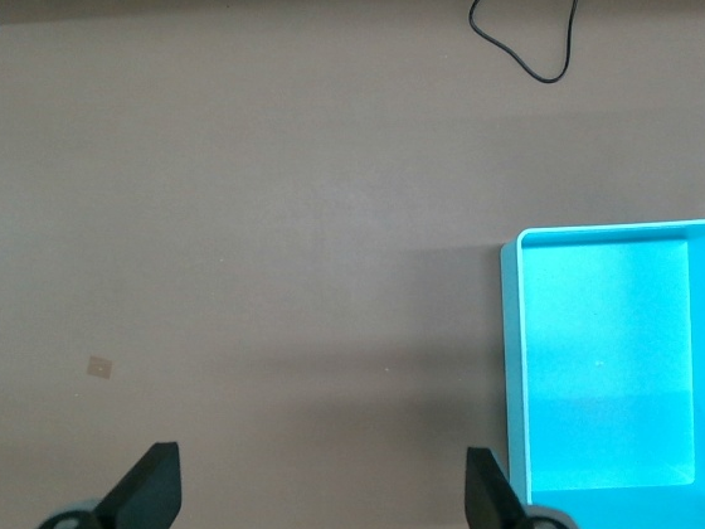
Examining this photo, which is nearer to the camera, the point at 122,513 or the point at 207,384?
the point at 122,513

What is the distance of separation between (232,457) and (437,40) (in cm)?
56.1

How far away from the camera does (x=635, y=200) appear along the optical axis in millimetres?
573

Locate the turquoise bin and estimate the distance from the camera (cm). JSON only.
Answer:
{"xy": [515, 357], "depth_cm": 52.1}

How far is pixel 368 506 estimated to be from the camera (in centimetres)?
58.0

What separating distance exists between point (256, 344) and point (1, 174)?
37.9cm

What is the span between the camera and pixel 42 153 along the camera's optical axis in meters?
0.605

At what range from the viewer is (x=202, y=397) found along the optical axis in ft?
1.939

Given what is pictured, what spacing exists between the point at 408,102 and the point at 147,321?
0.412 m

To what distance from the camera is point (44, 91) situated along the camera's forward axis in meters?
0.606

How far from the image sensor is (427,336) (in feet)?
1.905

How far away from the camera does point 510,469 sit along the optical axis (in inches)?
22.28

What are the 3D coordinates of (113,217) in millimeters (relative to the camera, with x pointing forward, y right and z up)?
(599, -292, 57)

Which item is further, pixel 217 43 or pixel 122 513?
pixel 217 43

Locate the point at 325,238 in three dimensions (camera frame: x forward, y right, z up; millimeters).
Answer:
(588, -32, 30)

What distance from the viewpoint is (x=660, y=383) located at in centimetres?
56.8

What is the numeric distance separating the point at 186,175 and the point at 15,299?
10.39 inches
